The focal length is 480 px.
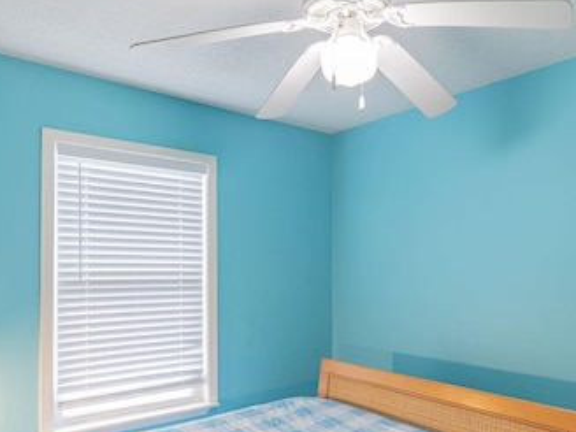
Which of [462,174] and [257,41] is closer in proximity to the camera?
[257,41]

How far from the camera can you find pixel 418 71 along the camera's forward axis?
1.77 meters

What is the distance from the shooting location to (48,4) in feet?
7.24

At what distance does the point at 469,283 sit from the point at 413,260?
18.5 inches

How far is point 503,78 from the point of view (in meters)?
2.68

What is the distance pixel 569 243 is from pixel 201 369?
2.33m

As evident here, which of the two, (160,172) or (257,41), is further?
(160,172)

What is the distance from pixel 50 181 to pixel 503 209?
247 centimetres

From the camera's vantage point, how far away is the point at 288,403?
2.61 meters

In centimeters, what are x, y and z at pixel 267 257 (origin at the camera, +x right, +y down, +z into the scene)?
(-12, 31, 347)

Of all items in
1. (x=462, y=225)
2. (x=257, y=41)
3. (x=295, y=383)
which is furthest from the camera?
(x=295, y=383)

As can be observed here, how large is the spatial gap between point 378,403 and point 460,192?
136 cm

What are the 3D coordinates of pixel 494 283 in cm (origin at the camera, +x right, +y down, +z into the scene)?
(121, 39, 263)

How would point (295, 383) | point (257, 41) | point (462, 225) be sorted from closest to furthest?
point (257, 41) → point (462, 225) → point (295, 383)

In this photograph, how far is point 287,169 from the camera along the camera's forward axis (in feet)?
12.0

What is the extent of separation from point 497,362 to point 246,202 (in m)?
1.94

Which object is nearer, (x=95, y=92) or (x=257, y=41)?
(x=257, y=41)

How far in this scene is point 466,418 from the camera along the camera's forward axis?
2.03 meters

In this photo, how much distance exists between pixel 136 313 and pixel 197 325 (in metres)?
0.39

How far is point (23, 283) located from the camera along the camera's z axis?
264 cm

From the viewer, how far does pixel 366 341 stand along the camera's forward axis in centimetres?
345

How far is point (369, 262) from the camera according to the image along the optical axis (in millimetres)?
3489

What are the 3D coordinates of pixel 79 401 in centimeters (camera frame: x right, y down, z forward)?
(-113, 104, 273)
